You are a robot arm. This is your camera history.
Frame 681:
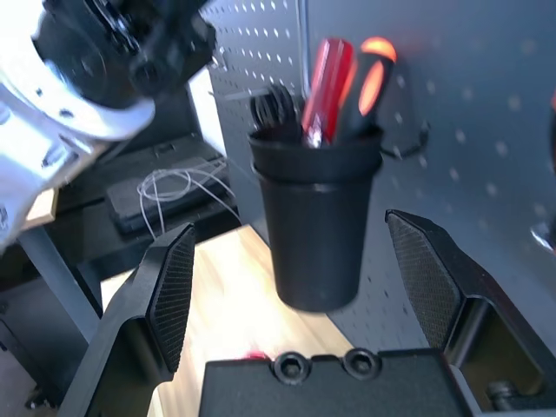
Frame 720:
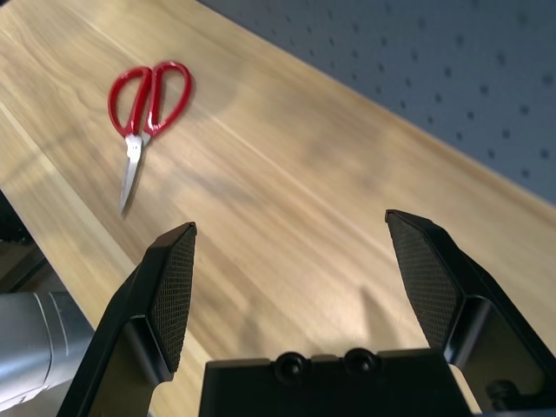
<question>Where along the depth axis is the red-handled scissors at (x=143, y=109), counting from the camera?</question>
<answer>~33.2 centimeters.</answer>
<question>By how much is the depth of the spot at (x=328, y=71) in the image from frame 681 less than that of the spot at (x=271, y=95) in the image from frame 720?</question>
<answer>11.8 centimeters.</answer>
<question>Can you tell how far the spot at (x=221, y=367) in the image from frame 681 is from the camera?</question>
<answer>~6.5 centimeters.</answer>
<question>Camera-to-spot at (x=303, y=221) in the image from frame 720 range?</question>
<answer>~26.7 centimeters.</answer>
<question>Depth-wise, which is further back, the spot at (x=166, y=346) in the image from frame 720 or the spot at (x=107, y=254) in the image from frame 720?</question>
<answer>The spot at (x=107, y=254) in the image from frame 720.</answer>
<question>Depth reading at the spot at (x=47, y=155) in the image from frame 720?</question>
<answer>~33.9 centimeters.</answer>
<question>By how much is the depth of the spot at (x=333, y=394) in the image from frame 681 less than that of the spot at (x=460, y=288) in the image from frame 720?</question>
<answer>2.1 centimeters.</answer>
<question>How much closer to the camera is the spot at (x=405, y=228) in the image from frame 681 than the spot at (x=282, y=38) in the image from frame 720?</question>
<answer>20.1 centimeters.</answer>
